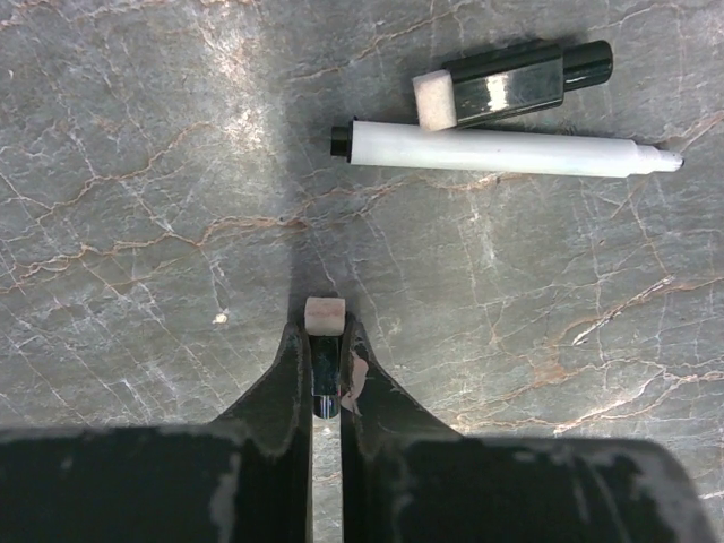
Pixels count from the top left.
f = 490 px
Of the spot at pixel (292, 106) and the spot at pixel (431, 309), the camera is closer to the spot at pixel (292, 106).
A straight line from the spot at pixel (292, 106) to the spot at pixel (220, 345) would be 3.1 inches long.
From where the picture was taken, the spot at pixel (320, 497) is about 3.6 inches away.
